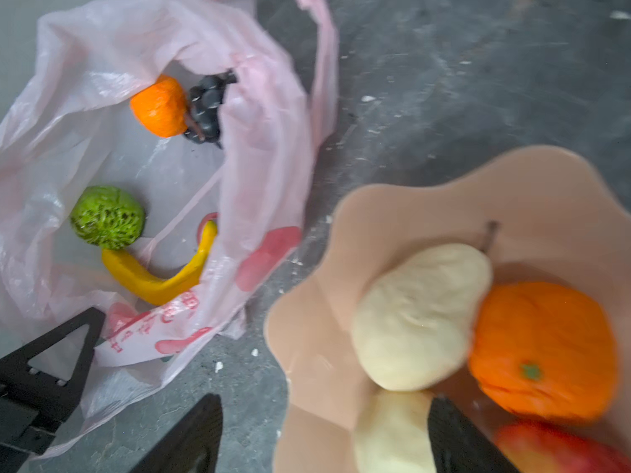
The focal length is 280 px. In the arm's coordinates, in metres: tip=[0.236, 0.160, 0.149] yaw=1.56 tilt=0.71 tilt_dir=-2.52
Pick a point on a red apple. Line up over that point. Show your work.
Red apple: at (574, 467)
Where the gripper would land: (380, 354)
Error right in the image ≈ 0.081 m
Error up in the image ≈ -0.033 m
Image right, in the arm's axes = (cos(yaw), sin(yaw)) = (cos(1.56), sin(1.56)) = (0.011, 1.000)
Image up, in the arm's axes = (-sin(yaw), cos(yaw)) = (-1.000, 0.011)
Move = error right * image right + error up * image up = 0.081 * (0.011, 1.000) + (-0.033) * (-1.000, 0.011) = (0.034, 0.081) m
Target = tip + move = (0.236, 0.160) + (0.034, 0.081) = (0.270, 0.241) m
Length of the move = sqrt(0.034^2 + 0.081^2) = 0.088 m
Lined up already (within 0.02 m)? 0.088 >= 0.02, so no
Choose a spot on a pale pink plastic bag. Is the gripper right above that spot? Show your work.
Pale pink plastic bag: at (23, 274)
Where the gripper would land: (380, 354)
Error right in the image ≈ -0.350 m
Error up in the image ≈ 0.044 m
Image right, in the arm's axes = (cos(yaw), sin(yaw)) = (cos(1.56), sin(1.56)) = (0.011, 1.000)
Image up, in the arm's axes = (-sin(yaw), cos(yaw)) = (-1.000, 0.011)
Move = error right * image right + error up * image up = -0.350 * (0.011, 1.000) + 0.044 * (-1.000, 0.011) = (-0.048, -0.350) m
Target = tip + move = (0.236, 0.160) + (-0.048, -0.350) = (0.188, -0.190) m
Length of the move = sqrt((-0.048)^2 + (-0.350)^2) = 0.353 m
Lined up (within 0.02 m)? 0.353 >= 0.02, so no
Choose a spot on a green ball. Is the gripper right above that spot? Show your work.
Green ball: at (107, 217)
Where the gripper would land: (380, 354)
Error right in the image ≈ -0.315 m
Error up in the image ≈ 0.104 m
Image right, in the arm's axes = (cos(yaw), sin(yaw)) = (cos(1.56), sin(1.56)) = (0.011, 1.000)
Image up, in the arm's axes = (-sin(yaw), cos(yaw)) = (-1.000, 0.011)
Move = error right * image right + error up * image up = -0.315 * (0.011, 1.000) + 0.104 * (-1.000, 0.011) = (-0.107, -0.314) m
Target = tip + move = (0.236, 0.160) + (-0.107, -0.314) = (0.129, -0.154) m
Length of the move = sqrt((-0.107)^2 + (-0.314)^2) = 0.332 m
Lined up (within 0.02 m)? 0.332 >= 0.02, so no
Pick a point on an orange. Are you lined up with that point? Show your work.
Orange: at (543, 358)
Where the gripper would land: (380, 354)
Error right in the image ≈ 0.075 m
Error up in the image ≈ 0.004 m
Image right, in the arm's axes = (cos(yaw), sin(yaw)) = (cos(1.56), sin(1.56)) = (0.011, 1.000)
Image up, in the arm's axes = (-sin(yaw), cos(yaw)) = (-1.000, 0.011)
Move = error right * image right + error up * image up = 0.075 * (0.011, 1.000) + 0.004 * (-1.000, 0.011) = (-0.003, 0.075) m
Target = tip + move = (0.236, 0.160) + (-0.003, 0.075) = (0.233, 0.235) m
Length of the move = sqrt((-0.003)^2 + 0.075^2) = 0.075 m
Lined up (within 0.02 m)? 0.075 >= 0.02, so no
